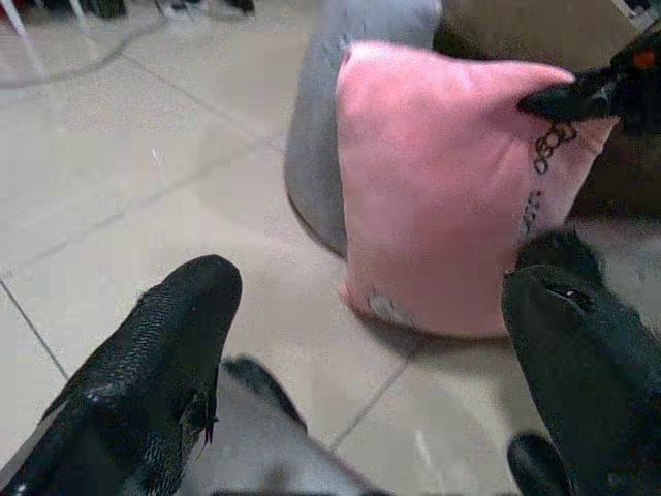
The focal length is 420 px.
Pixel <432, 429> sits 21.8 inches from the camera.
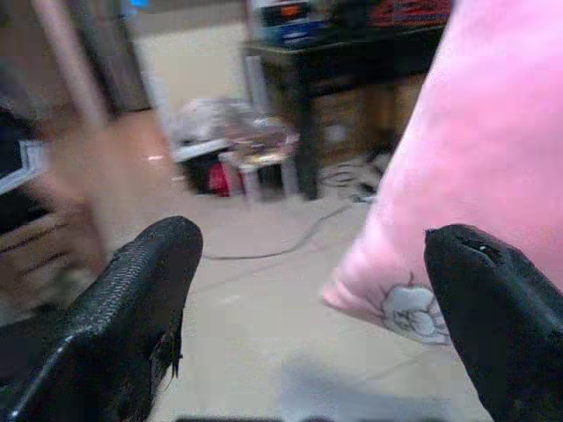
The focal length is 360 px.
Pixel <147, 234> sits 3.5 inches from the camera.
